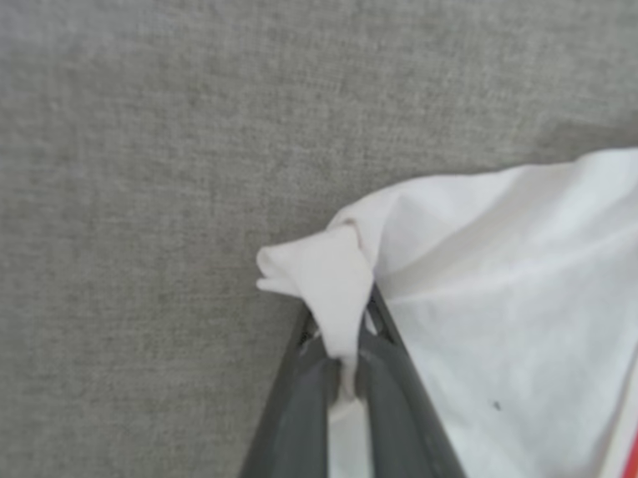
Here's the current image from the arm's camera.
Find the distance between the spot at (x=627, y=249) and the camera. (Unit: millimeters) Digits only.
82
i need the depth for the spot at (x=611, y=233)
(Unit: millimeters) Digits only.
81
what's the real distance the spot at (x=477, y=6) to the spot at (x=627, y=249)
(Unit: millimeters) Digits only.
59
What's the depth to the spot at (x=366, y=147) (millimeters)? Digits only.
79
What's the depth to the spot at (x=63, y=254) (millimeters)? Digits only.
81
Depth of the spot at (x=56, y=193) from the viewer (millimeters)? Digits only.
78
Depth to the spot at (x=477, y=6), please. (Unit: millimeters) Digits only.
73
